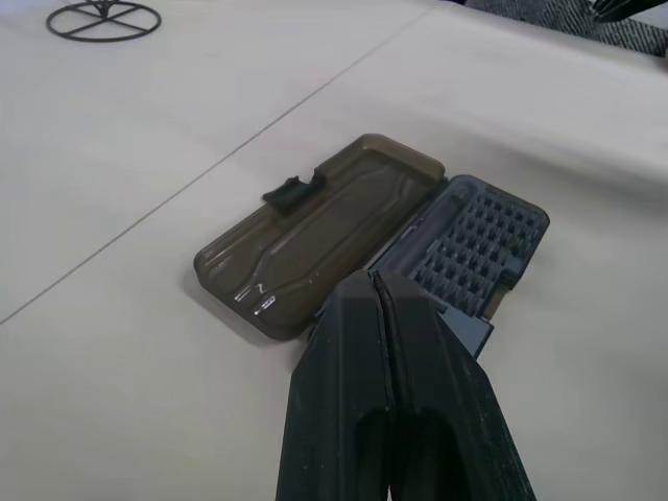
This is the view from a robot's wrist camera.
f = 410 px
point [283, 323] camera depth:
23.2 cm.
measured distance point [264, 144] to point [367, 265]:
15.2 cm.
point [428, 269] camera distance:
25.4 cm.
farther from viewpoint point [264, 144] vs point [443, 248]:
Point [264, 144].
depth reading for point [367, 265]:
26.5 cm.
camera-to-point [463, 170] distance:
34.7 cm.
